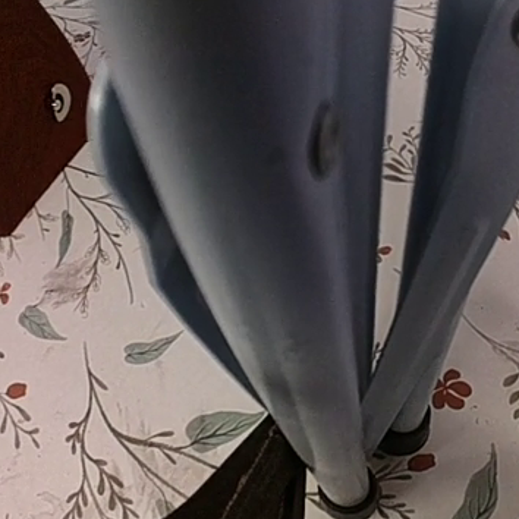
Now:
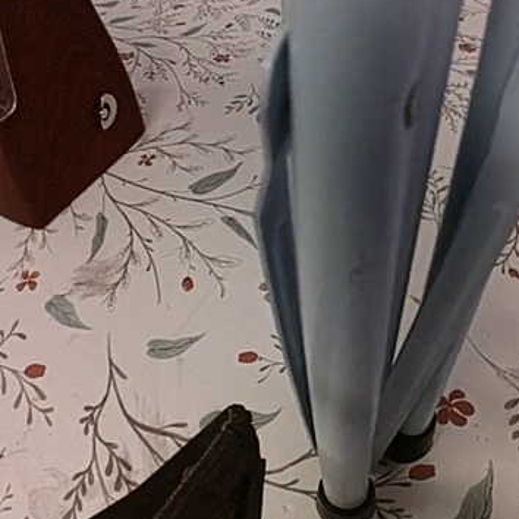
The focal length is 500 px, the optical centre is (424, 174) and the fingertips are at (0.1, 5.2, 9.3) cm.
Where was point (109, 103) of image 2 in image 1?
[61, 93]
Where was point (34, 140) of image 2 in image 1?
out of view
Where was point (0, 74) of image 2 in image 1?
out of view
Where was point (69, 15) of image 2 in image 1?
[7, 8]
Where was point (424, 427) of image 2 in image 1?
[418, 422]
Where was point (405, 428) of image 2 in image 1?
[397, 425]
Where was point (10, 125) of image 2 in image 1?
out of view
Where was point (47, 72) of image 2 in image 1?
out of view
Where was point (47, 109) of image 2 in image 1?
out of view
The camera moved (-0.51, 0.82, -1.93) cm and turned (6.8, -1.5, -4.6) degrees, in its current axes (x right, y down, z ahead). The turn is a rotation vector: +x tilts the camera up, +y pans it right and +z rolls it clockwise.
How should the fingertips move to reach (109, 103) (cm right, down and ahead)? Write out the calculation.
Match in image 1: (61, 93)
Lens distortion: too large to triangulate
Depth ≈ 24.8 cm
Right of the camera ≈ -18.2 cm
Down from the camera ≈ -4.1 cm
From the fingertips = (right, down, depth) − fingertips = (-18.2, -4.1, 24.8) − (0.1, 5.2, 9.3) = (-18.3, -9.3, 15.5) cm
Between the fingers? no
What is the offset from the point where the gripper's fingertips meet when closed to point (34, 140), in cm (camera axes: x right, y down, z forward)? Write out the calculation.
Match in image 1: out of view, so can't triangulate
Depth ≈ 20.3 cm
Right of the camera ≈ -20.1 cm
Down from the camera ≈ -1.8 cm
From the fingertips = (right, down, depth) − fingertips = (-20.1, -1.8, 20.3) − (0.1, 5.2, 9.3) = (-20.2, -7.0, 11.0) cm
Between the fingers? no
